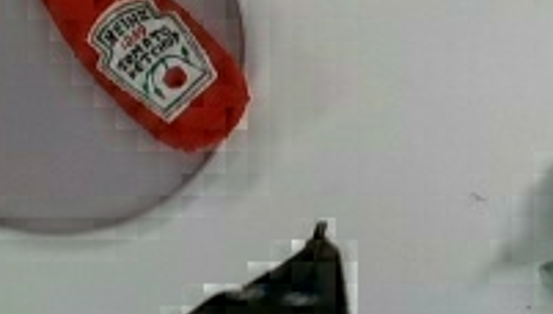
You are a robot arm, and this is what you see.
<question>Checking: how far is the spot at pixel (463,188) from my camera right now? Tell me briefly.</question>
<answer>The camera is 55.6 cm from the spot at pixel (463,188).</answer>
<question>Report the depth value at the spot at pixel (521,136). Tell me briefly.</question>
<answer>I'd say 55.4 cm.</answer>
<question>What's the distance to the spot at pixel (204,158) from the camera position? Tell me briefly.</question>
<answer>Maybe 55.1 cm.</answer>
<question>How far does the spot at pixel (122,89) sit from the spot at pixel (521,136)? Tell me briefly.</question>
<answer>Looks like 25.8 cm.</answer>
